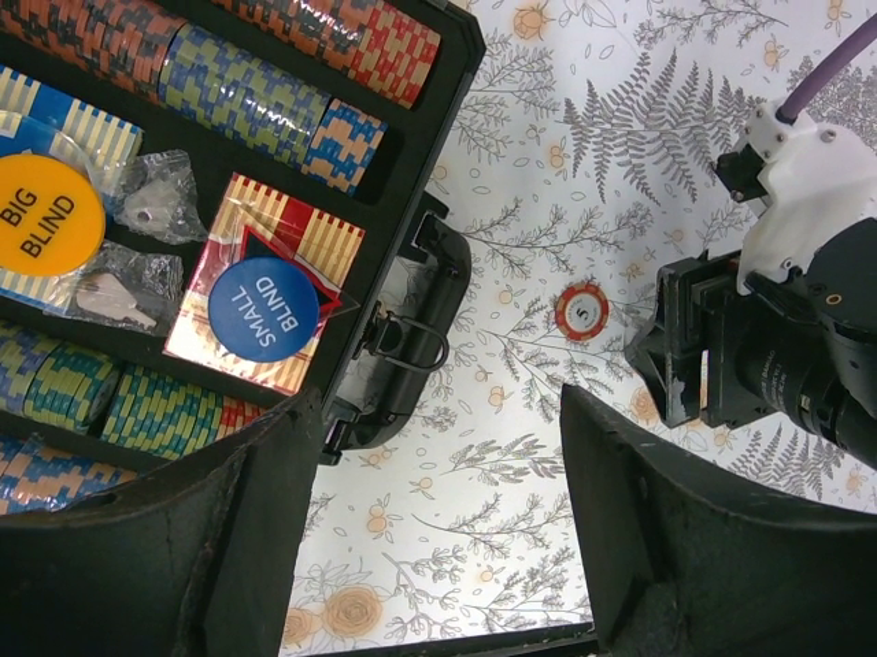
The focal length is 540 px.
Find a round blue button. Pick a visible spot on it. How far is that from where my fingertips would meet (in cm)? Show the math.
Where the fingertips would meet: at (439, 401), depth ~ 14.9 cm
Round blue button: at (263, 307), depth ~ 24.3 cm
Forward = object depth - fingertip depth = 24.3 - 14.9 = 9.4 cm
Right of the fingertips ~ -8.1 cm
Down from the fingertips ~ -3.0 cm
Distance = sqrt(forward**2 + right**2 + down**2) = sqrt(9.4**2 + (-8.1)**2 + (-3.0)**2) = 12.8 cm
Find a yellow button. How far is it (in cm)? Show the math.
Location: (52, 219)
Edges: (52, 159), (52, 275)
Span in the image = 275 - 159 = 116 px
Actual span ~ 4.7 cm
Distance from the camera = focal length * actual span / span in the image = 540 * 4.7 / 116 = 21.9 cm
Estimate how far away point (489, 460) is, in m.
0.371
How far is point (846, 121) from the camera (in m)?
0.398
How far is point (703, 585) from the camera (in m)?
0.067
